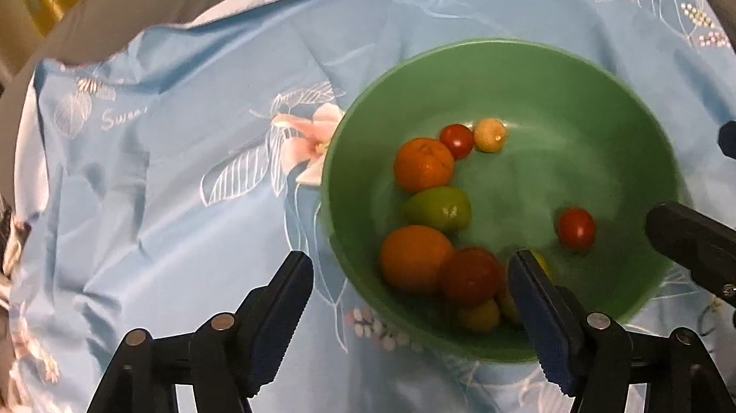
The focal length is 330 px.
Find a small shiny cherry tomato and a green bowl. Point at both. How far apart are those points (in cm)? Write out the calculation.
Small shiny cherry tomato: at (458, 138), depth ≈ 24.6 cm
Green bowl: at (583, 142), depth ≈ 23.1 cm
Gap across the image ≈ 9.8 cm
Depth gap = 24.6 − 23.1 = 1.5 cm
Distance = √(gap across the image² + depth gap²) = √(9.8² + 1.5²) = 9.9 cm
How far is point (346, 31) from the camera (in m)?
0.37
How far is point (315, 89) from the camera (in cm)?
30.4
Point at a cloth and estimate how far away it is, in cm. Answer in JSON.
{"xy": [139, 220], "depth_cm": 22.9}
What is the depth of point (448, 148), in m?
0.25
